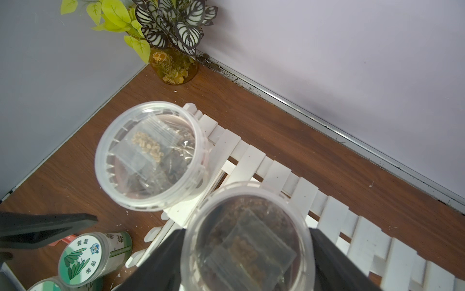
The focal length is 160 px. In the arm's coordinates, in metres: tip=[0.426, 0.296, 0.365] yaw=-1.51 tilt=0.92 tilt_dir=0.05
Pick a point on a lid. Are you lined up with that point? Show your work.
Lid: at (247, 249)
Going straight down, the gripper lands at: (249, 240)
Error right in the image ≈ -0.001 m
Error up in the image ≈ -0.003 m
Image right, in the arm's axes = (cos(yaw), sin(yaw)) = (cos(-1.51), sin(-1.51)) = (0.061, -0.998)
Image up, in the arm's axes = (-sin(yaw), cos(yaw)) = (0.998, 0.061)
Move = error right × image right + error up × image up = -0.001 × (0.061, -0.998) + (-0.003) × (0.998, 0.061) = (-0.003, 0.001) m
Goal = tip + move = (0.426, 0.296) + (-0.003, 0.001) = (0.423, 0.297) m
Distance to move = √((-0.003)² + 0.001²) = 0.003 m
Lined up (within 0.02 m)? 0.003 < 0.02, so yes
